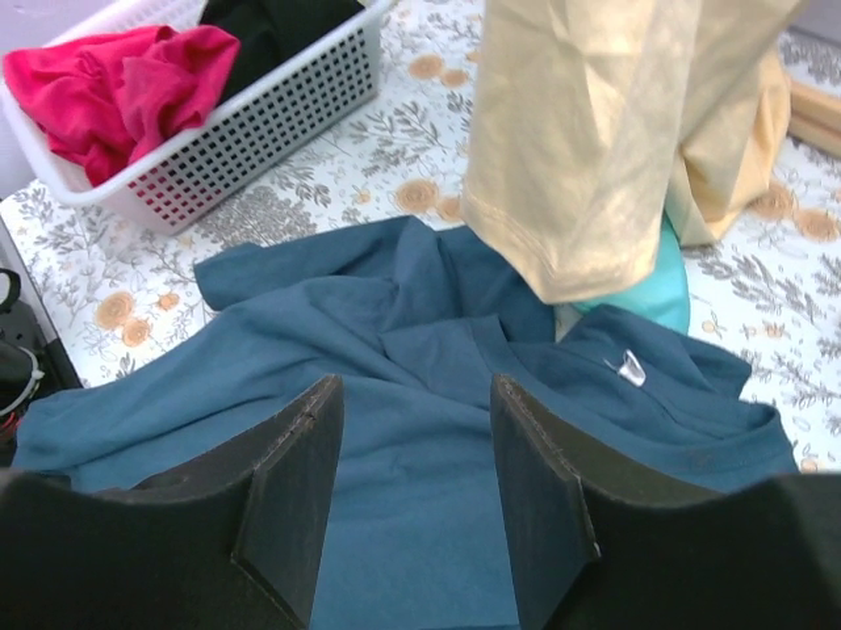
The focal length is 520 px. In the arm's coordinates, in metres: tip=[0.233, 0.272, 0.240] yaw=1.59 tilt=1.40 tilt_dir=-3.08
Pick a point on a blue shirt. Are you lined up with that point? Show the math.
Blue shirt: at (396, 341)
Where the gripper would land if lowered straight down: (477, 502)
Error right in the image ≈ -0.050 m
Error up in the image ≈ 0.106 m
Image right, in the arm's axes = (cos(yaw), sin(yaw)) = (cos(1.59), sin(1.59)) = (-0.019, 1.000)
Image up, in the arm's axes = (-sin(yaw), cos(yaw)) = (-1.000, -0.019)
Move = error right × image right + error up × image up = -0.050 × (-0.019, 1.000) + 0.106 × (-1.000, -0.019) = (-0.105, -0.052) m
Target = tip + move = (0.233, 0.272) + (-0.105, -0.052) = (0.128, 0.220) m
Distance to move = √((-0.105)² + (-0.052)²) = 0.117 m
Lined up (within 0.02 m)? 0.117 ≥ 0.02, so no
